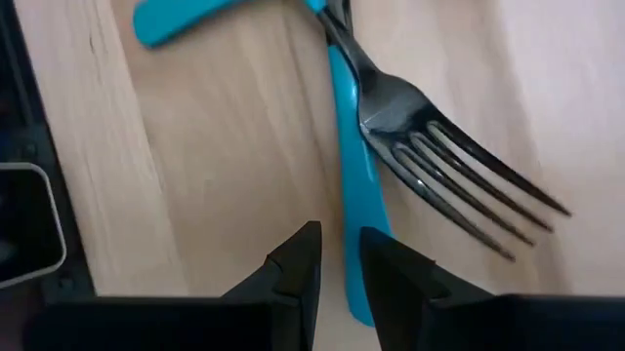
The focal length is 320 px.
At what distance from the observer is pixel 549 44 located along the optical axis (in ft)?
0.34

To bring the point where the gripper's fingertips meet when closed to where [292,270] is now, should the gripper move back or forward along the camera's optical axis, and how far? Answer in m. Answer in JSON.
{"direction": "back", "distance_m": 0.041}

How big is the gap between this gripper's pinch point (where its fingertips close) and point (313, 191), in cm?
1.9

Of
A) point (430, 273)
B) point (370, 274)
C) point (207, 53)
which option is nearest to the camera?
point (430, 273)

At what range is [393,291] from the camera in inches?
2.97

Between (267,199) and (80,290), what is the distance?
0.09 meters

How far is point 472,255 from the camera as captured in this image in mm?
111

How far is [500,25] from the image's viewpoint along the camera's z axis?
10.5cm

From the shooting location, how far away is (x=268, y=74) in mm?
118

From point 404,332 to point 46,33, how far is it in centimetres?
17.4

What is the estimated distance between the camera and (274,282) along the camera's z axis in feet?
0.21

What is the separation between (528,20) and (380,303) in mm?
103

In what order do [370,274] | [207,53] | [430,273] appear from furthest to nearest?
1. [207,53]
2. [370,274]
3. [430,273]

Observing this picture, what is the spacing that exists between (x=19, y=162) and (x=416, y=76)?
0.16 metres

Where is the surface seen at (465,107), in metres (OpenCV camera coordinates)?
(0.052, -0.024, 0.108)

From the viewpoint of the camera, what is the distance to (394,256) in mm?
76

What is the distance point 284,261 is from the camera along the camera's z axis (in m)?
0.07

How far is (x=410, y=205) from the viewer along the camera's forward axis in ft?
0.37

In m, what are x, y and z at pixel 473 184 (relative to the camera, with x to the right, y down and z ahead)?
(0.054, 0.002, 0.107)

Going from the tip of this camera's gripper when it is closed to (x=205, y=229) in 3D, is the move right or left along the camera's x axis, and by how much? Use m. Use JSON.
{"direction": "left", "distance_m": 0.054}

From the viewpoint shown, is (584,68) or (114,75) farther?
(114,75)

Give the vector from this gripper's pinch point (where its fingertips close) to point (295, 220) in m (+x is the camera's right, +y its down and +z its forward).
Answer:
(-0.018, -0.002, 0.010)

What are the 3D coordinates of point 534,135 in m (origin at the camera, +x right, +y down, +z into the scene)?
(0.074, -0.014, 0.106)

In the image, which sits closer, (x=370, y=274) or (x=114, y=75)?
(x=370, y=274)

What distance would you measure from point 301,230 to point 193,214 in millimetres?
55

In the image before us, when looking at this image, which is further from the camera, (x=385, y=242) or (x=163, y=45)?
(x=163, y=45)

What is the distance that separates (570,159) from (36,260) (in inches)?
7.91
